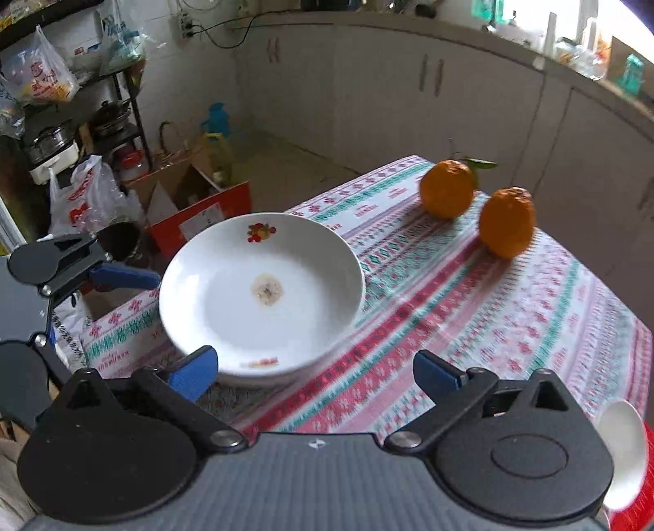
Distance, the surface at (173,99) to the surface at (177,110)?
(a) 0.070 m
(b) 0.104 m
a
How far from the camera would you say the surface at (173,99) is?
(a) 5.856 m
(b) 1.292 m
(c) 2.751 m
b
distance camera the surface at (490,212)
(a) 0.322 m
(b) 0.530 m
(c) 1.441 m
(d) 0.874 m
a
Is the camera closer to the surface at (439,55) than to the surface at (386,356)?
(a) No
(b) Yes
a
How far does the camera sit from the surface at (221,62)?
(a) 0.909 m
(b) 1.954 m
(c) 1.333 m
c
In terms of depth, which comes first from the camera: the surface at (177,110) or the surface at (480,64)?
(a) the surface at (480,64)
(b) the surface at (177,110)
a
